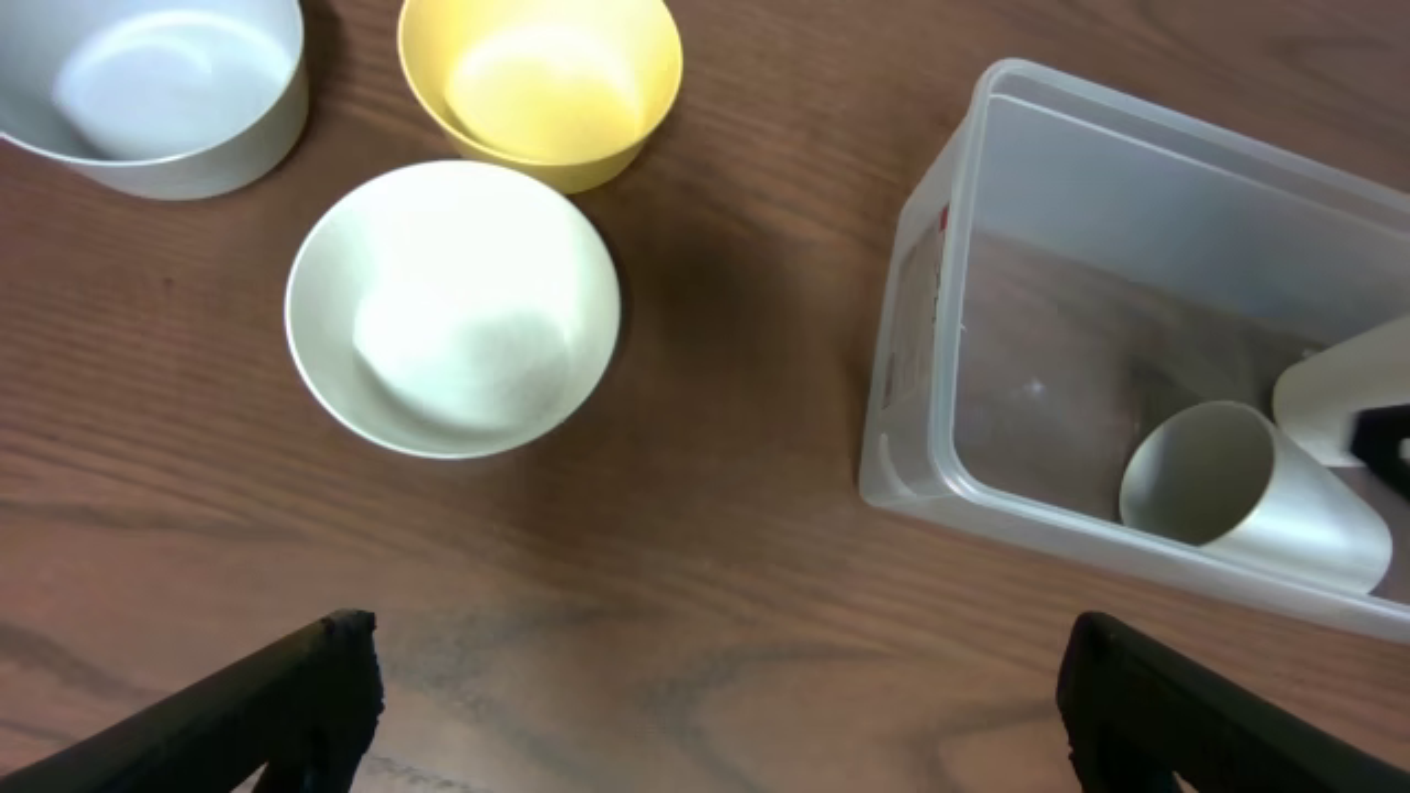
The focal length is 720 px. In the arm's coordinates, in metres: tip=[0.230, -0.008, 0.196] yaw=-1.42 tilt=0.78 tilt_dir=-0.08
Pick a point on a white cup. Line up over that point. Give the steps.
White cup: pixel (1234, 490)
Going straight down, the gripper lands at: (595, 627)
Gap right in the image ≈ 0.283 m
Gap up in the image ≈ 0.061 m
Image right, in the arm's axes = (cos(yaw), sin(yaw)) = (cos(-1.42), sin(-1.42)) = (0.150, -0.989)
Image up, in the arm's axes = (-sin(yaw), cos(yaw)) = (0.989, 0.150)
Move = gap right * image right + gap up * image up = 0.283 * (0.150, -0.989) + 0.061 * (0.989, 0.150) = (0.103, -0.271) m
New position = tip + move = (0.230, -0.008) + (0.103, -0.271) = (0.333, -0.279) m
Distance to move = sqrt(0.103^2 + (-0.271)^2) = 0.290 m
Already lined up (within 0.02 m)? 0.290 >= 0.02, so no
